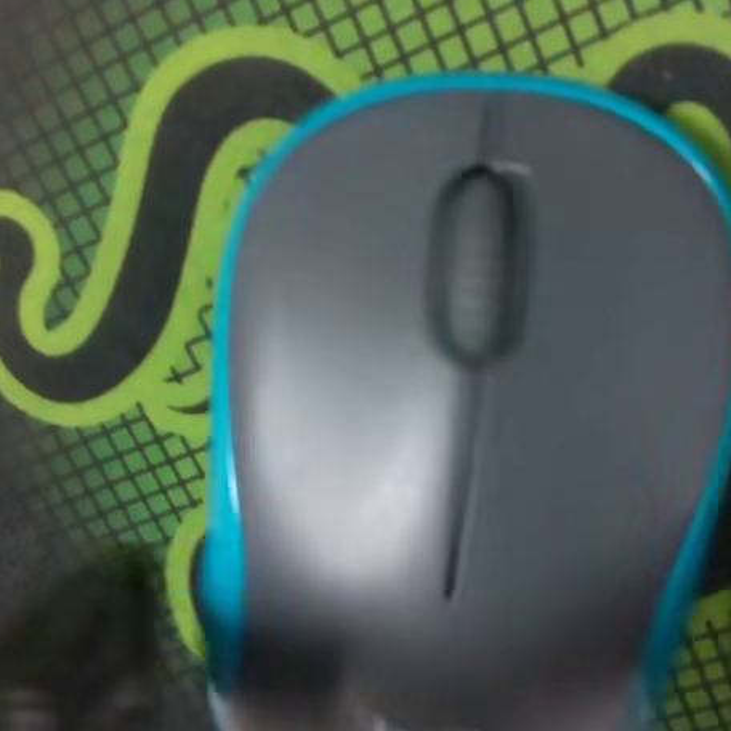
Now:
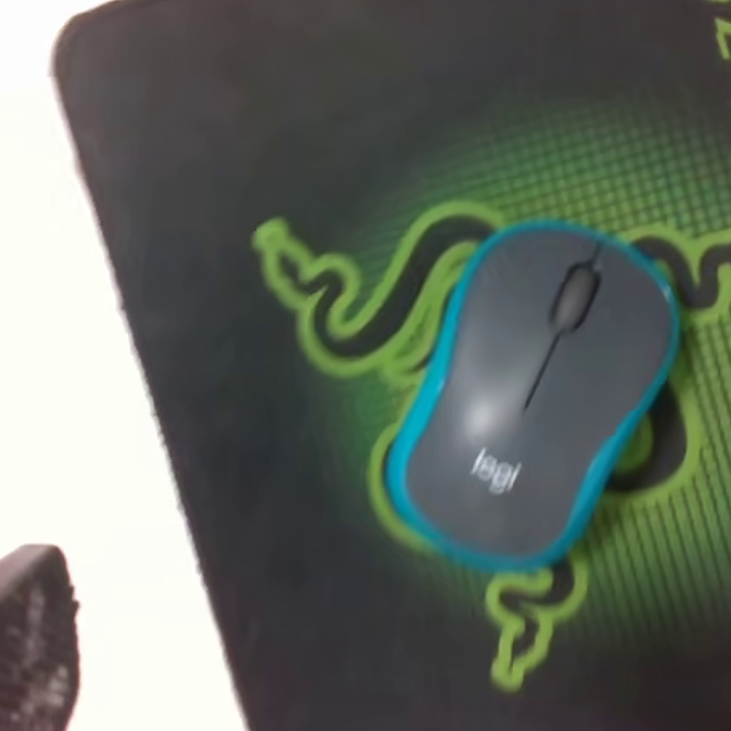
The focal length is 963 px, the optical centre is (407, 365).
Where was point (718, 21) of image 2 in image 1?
out of view
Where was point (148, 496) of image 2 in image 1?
out of view
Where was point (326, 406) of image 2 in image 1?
[60, 488]
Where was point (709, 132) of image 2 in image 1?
out of view
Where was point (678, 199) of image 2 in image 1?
out of view
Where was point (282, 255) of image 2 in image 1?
out of view
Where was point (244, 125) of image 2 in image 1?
out of view
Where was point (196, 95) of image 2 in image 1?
out of view
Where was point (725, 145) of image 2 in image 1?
out of view
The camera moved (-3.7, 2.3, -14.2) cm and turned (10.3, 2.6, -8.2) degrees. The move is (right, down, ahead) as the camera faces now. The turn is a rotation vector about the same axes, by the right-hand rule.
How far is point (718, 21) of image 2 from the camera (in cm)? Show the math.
Match in image 1: out of view, so can't triangulate
Depth ~ 24.7 cm
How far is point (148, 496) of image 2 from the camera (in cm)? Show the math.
Match in image 1: out of view, so can't triangulate
Depth ~ 29.0 cm
